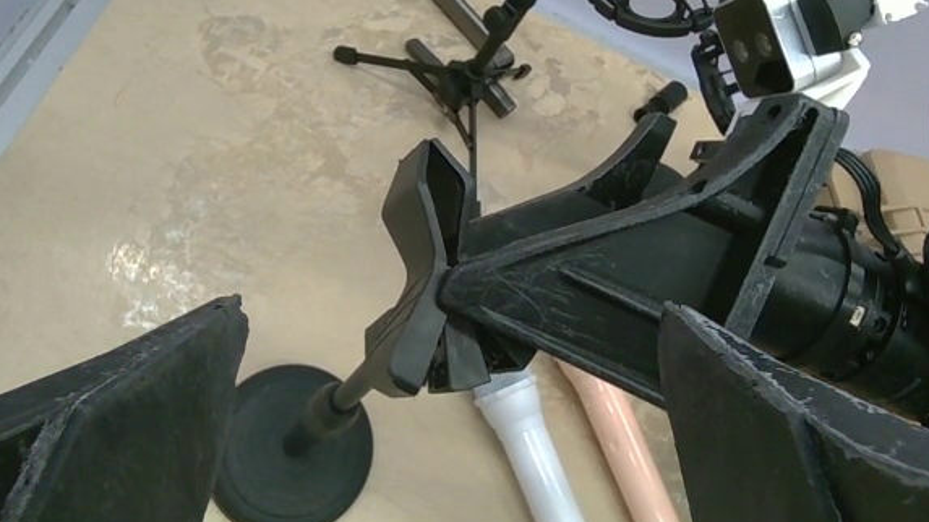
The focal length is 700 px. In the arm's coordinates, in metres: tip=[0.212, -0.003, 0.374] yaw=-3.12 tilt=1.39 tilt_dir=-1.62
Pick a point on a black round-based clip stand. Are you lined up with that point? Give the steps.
Black round-based clip stand: at (291, 474)
Going straight down, the gripper lands at: (255, 510)
Gap right in the image ≈ 0.018 m
Gap up in the image ≈ 0.022 m
Image right, in the arm's axes = (cos(yaw), sin(yaw)) = (cos(-3.12), sin(-3.12)) = (-1.000, -0.022)
Image up, in the arm's axes = (-sin(yaw), cos(yaw)) = (0.022, -1.000)
Move = gap right × image right + gap up × image up = 0.018 × (-1.000, -0.022) + 0.022 × (0.022, -1.000) = (-0.018, -0.022) m
New position = tip + move = (0.212, -0.003) + (-0.018, -0.022) = (0.194, -0.025) m
Length of the move = √((-0.018)² + (-0.022)²) = 0.028 m
Lined up (within 0.02 m)? 0.028 ≥ 0.02, so no
